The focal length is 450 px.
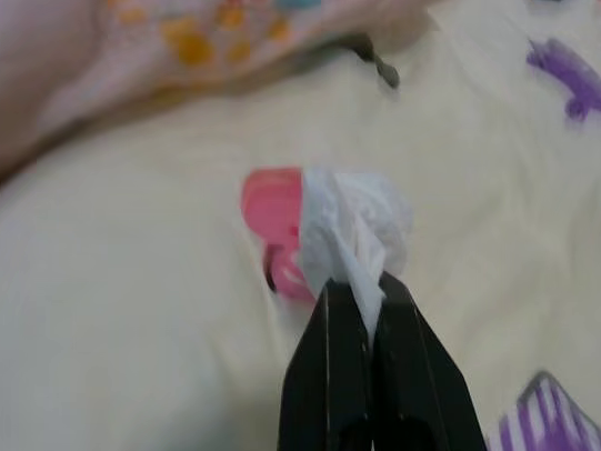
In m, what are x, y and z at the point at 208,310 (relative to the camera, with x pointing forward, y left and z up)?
(0.159, 0.032, -0.030)

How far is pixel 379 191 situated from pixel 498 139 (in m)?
0.184

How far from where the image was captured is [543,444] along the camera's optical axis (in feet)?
0.457

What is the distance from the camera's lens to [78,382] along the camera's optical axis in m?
0.136

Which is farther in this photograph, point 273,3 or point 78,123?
point 273,3

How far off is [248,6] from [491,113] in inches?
6.67

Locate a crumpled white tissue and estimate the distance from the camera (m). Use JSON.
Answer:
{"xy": [348, 220], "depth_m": 0.102}

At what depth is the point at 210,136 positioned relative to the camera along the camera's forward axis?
0.704 ft

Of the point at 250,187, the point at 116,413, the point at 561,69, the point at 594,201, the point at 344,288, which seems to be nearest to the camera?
the point at 344,288

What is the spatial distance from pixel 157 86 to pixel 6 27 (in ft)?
0.206

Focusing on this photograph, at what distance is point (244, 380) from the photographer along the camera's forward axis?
14.4 cm

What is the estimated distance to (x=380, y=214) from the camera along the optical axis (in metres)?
0.114

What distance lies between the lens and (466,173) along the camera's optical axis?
0.239m

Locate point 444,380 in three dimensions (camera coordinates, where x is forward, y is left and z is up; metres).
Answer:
(0.071, -0.023, -0.025)

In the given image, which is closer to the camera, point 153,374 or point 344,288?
point 344,288

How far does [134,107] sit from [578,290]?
0.714 ft

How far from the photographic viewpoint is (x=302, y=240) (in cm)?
11.2

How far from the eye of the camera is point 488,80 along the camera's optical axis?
31.0 cm
